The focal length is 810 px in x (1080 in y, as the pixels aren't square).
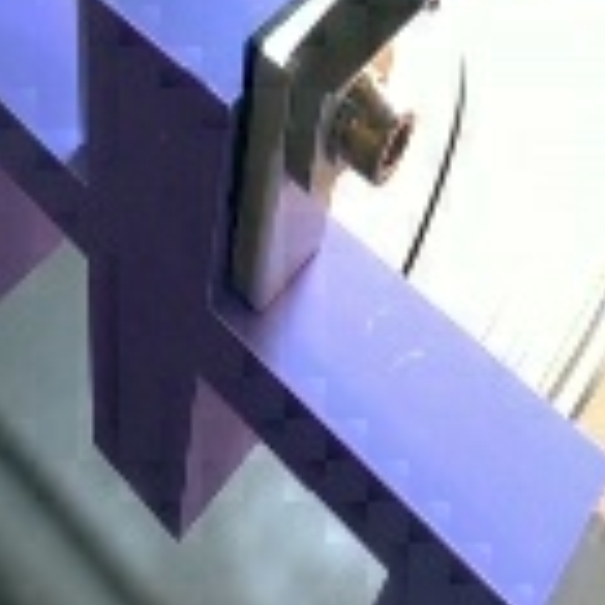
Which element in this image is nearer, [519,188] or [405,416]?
[405,416]

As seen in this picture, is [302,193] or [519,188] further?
[519,188]

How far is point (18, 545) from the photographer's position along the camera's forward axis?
0.32 meters

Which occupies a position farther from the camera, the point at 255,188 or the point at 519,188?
the point at 519,188

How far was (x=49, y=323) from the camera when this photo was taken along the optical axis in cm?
42.7

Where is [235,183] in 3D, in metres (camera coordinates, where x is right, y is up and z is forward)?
(-0.011, 0.014, 0.128)

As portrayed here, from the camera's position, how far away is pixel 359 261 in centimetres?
15.3

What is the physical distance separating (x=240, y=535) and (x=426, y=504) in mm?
273

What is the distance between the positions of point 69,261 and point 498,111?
320mm

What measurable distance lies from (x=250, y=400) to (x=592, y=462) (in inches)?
2.19

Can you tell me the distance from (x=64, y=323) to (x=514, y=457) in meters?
0.33

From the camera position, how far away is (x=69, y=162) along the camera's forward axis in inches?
5.99

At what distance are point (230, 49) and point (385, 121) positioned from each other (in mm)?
26

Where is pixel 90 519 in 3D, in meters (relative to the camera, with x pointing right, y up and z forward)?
(-0.101, -0.078, 0.375)

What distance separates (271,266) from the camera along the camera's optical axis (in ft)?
0.44

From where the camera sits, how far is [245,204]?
12.7cm

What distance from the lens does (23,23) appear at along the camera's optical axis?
0.17 m

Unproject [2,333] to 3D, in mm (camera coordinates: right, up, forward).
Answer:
(-160, -12, 416)

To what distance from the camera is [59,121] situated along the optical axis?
0.16m

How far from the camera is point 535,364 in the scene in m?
0.58

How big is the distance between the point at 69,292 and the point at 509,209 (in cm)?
31.7
